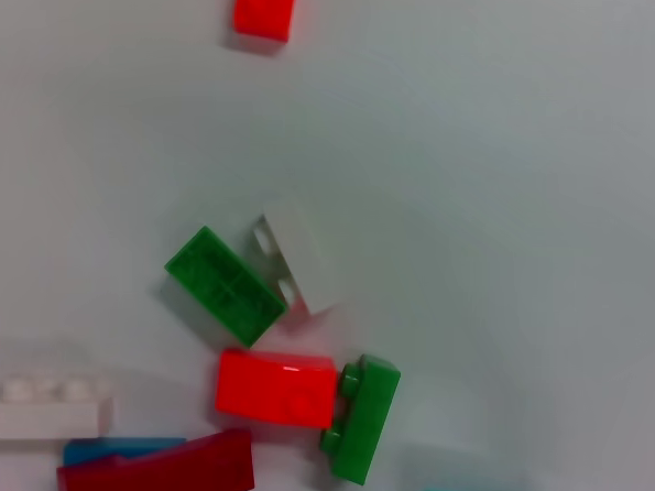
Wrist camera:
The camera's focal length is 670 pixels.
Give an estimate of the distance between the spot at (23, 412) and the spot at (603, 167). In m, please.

0.17

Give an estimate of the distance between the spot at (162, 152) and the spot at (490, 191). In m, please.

0.10

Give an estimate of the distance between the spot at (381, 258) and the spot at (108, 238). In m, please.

0.08

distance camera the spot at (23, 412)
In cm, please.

17

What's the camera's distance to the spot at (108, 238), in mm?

190

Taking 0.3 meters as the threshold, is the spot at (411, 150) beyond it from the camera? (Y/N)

N.

